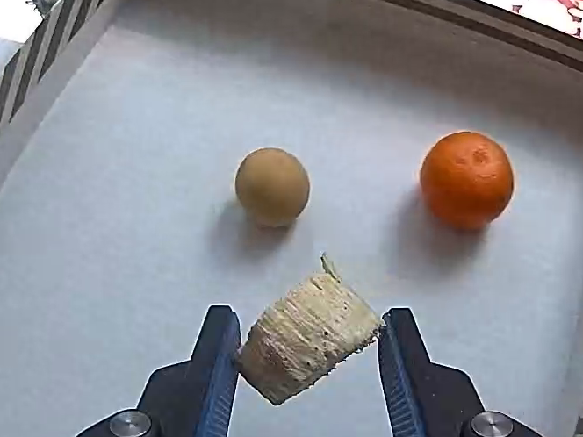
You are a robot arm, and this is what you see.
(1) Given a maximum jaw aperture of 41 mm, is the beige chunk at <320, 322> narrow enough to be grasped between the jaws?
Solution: Yes
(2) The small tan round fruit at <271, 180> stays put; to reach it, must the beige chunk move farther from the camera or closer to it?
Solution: farther
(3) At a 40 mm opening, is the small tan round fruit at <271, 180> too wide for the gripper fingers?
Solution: No
